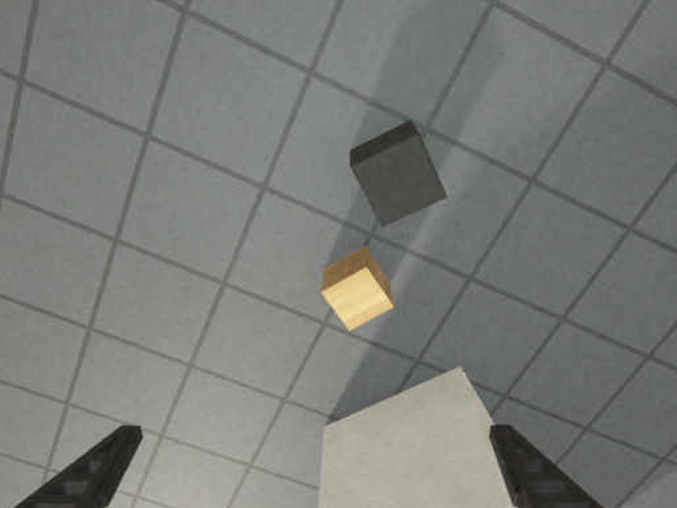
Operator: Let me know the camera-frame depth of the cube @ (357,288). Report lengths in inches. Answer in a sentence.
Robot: That's 9 inches.
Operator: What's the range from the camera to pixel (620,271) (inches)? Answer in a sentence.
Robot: I'd say 9 inches.
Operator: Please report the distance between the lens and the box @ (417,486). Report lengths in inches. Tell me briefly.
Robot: 8 inches, roughly.
